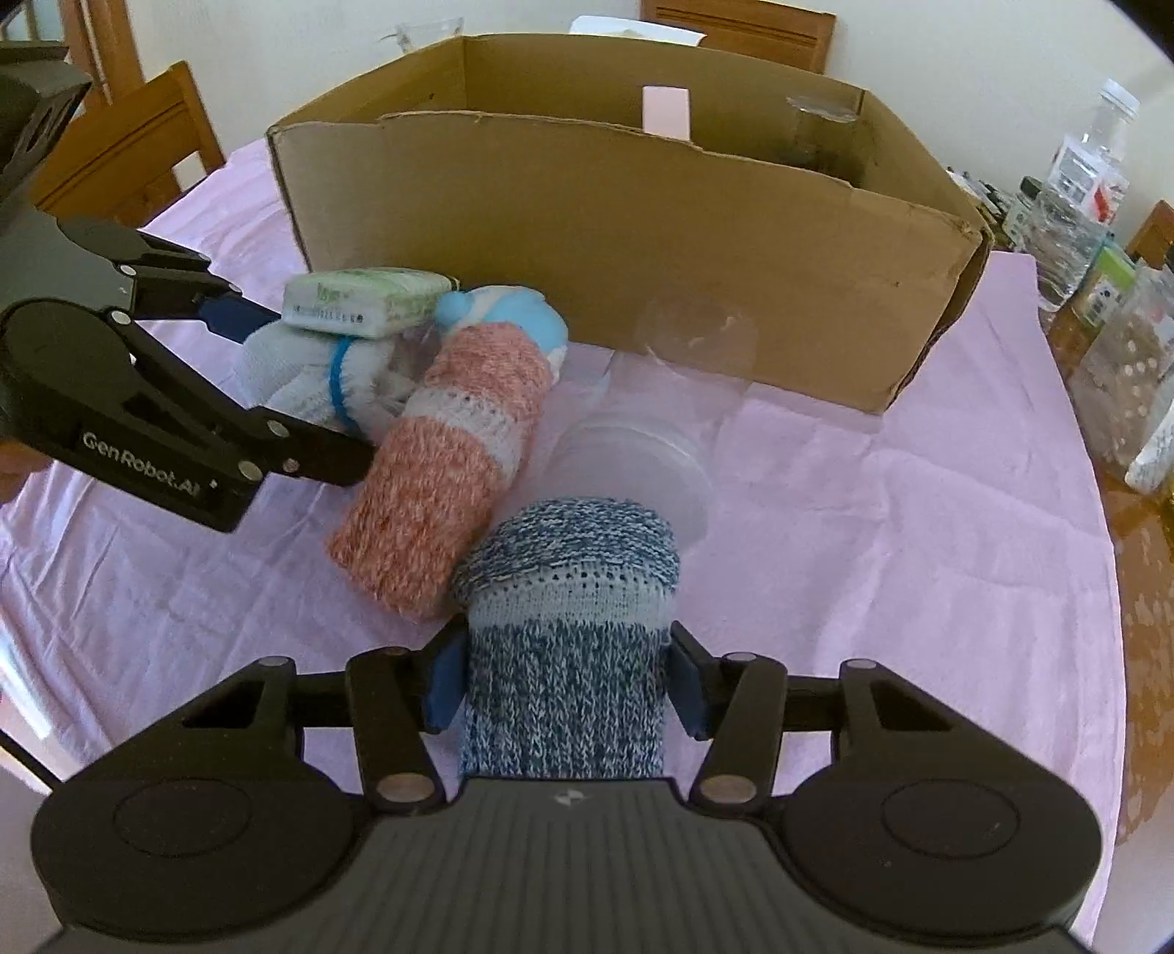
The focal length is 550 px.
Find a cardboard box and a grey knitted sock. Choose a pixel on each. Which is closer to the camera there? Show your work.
Cardboard box: pixel (483, 160), depth ≈ 16.5 cm
Grey knitted sock: pixel (564, 594), depth ≈ 11.9 cm
Depths: 11.9 < 16.5
Answer: grey knitted sock
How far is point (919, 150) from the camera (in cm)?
17.9
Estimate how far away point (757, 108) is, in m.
0.28
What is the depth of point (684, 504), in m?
0.16
